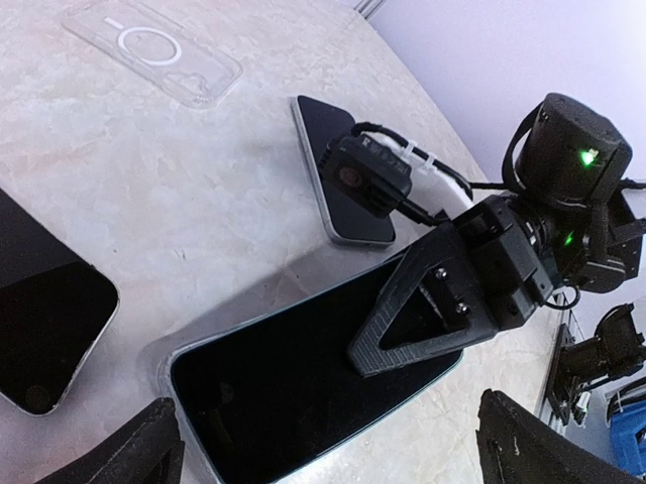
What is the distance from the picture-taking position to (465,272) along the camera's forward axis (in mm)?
175

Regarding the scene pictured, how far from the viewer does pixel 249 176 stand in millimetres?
233

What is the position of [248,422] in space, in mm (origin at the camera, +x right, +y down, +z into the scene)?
(-32, 77, 137)

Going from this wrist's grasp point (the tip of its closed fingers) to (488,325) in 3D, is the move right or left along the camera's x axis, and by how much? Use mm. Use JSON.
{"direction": "right", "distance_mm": 84}

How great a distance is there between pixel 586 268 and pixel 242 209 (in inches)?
9.40

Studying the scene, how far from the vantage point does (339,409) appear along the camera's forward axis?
0.151 m

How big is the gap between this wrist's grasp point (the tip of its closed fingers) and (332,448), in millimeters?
66

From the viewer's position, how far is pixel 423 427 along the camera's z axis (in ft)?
0.727

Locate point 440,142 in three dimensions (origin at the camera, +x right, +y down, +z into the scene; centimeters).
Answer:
(17.5, -15.0, 50.3)

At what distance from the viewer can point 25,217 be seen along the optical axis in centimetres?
12.2

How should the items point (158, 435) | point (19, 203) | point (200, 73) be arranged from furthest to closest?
point (200, 73) > point (19, 203) > point (158, 435)

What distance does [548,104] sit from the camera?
17.5cm

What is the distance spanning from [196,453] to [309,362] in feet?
0.224

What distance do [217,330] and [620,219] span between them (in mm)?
282

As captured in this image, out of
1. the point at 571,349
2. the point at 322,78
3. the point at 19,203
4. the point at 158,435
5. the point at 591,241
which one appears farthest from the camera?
the point at 571,349

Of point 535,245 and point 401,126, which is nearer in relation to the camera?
point 535,245

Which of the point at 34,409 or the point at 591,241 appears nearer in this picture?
the point at 34,409

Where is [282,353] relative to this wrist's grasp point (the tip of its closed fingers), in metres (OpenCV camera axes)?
(-0.020, -0.001, 0.059)

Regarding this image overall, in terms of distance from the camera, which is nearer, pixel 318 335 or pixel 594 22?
pixel 318 335

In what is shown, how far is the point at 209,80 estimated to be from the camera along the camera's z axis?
0.253 m

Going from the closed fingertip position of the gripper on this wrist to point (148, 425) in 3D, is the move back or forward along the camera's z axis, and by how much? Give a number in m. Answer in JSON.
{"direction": "back", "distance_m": 0.018}

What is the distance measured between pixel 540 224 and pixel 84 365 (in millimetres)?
268

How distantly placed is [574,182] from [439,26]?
0.596 metres

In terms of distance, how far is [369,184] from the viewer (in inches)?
7.81

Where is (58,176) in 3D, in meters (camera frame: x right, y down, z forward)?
(-0.139, -0.034, 0.148)

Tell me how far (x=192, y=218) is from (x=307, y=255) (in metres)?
0.078

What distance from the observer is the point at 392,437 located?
0.202 m
